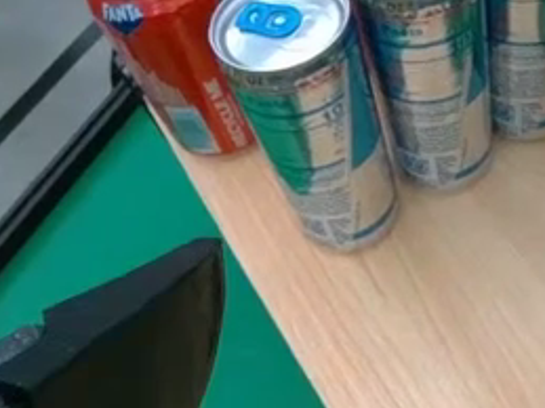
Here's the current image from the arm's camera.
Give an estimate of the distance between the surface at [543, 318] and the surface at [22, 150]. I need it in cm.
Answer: A string stretched from the surface at [543, 318] to the surface at [22, 150] would measure 183.1 cm.
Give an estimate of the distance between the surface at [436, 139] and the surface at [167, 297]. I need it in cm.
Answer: A string stretched from the surface at [436, 139] to the surface at [167, 297] would measure 23.2 cm.
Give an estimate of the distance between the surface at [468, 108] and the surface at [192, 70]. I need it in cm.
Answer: A string stretched from the surface at [468, 108] to the surface at [192, 70] would measure 13.2 cm.
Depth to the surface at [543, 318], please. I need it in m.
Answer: The surface at [543, 318] appears at a camera distance of 0.292 m.
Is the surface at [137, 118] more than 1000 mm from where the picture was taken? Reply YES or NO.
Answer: NO.
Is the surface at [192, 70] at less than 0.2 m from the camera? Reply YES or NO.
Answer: NO.
